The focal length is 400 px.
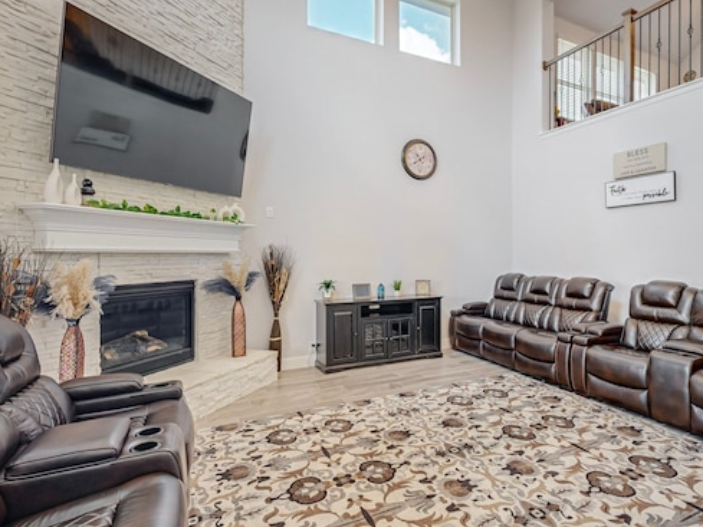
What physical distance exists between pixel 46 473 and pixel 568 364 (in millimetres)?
3845

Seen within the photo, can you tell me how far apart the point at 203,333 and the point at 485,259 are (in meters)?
3.89

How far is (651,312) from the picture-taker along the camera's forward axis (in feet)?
12.1

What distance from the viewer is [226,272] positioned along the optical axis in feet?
13.2

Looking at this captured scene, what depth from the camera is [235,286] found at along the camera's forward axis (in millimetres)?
4038

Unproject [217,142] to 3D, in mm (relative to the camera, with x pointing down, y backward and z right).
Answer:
(-1144, -3805, -1261)

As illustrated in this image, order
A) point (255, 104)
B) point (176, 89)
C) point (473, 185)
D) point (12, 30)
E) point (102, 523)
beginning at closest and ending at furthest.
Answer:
point (102, 523), point (12, 30), point (176, 89), point (255, 104), point (473, 185)

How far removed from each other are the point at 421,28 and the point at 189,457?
5.62 m

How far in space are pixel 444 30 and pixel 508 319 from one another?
4039 mm

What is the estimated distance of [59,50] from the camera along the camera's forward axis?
2.54 metres

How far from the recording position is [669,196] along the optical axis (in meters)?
3.96

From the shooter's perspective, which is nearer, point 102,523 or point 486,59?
point 102,523

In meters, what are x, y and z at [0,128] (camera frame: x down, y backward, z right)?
(-0.84, -2.52, -2.18)

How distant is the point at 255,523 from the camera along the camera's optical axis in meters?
1.98

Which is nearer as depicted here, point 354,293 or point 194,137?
point 194,137

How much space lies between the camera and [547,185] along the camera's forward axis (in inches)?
212

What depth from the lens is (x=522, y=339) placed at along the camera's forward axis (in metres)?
4.25

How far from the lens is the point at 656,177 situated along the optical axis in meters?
4.08

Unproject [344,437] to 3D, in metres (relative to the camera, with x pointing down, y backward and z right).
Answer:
(1.21, -2.86, -0.05)

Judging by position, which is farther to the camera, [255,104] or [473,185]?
[473,185]

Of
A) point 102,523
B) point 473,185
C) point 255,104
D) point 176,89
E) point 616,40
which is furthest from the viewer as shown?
point 616,40

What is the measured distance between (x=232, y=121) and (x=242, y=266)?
4.66 ft

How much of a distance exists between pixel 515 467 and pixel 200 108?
12.0ft
